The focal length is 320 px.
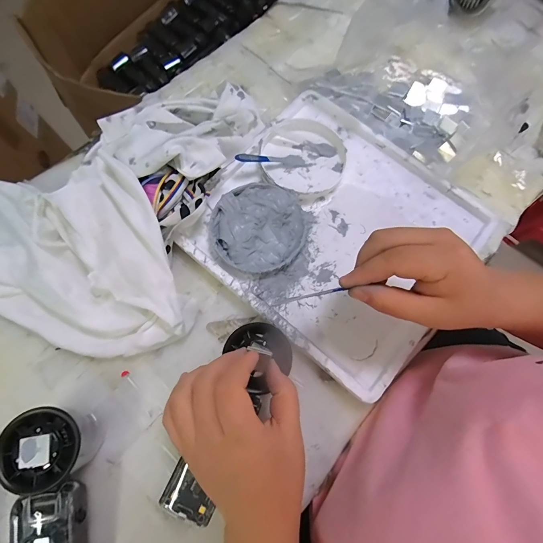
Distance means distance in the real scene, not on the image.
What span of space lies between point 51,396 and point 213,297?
17.3 centimetres

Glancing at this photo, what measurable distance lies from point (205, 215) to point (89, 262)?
0.12 m

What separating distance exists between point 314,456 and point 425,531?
0.13 m

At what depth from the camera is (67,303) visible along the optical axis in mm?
293

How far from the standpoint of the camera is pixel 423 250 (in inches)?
8.68

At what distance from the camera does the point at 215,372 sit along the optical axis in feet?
0.74

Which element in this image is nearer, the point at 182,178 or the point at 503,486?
the point at 503,486

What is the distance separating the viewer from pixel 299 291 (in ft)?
1.07

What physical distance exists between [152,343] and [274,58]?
1.327ft

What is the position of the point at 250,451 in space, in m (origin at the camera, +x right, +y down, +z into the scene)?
(-0.013, 0.109, 0.191)

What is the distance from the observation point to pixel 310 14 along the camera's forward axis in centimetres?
44.9

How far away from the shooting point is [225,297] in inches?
13.18

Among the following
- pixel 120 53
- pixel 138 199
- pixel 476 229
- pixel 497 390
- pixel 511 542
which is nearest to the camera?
pixel 511 542

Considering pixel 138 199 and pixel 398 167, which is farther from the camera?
pixel 398 167

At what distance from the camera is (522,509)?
16.0 cm

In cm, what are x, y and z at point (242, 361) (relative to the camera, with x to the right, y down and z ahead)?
(-2.1, 6.7, 23.3)

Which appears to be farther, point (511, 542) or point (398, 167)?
point (398, 167)

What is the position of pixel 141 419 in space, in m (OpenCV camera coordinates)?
(-0.121, 0.138, 0.294)

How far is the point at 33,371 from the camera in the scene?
0.989ft

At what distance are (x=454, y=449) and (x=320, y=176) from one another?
283mm

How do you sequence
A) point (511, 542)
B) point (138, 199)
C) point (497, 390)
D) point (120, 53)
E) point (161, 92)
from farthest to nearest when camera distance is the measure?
point (120, 53) → point (161, 92) → point (138, 199) → point (497, 390) → point (511, 542)

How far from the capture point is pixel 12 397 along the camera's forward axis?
0.29 m

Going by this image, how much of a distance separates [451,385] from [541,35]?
1.633 ft
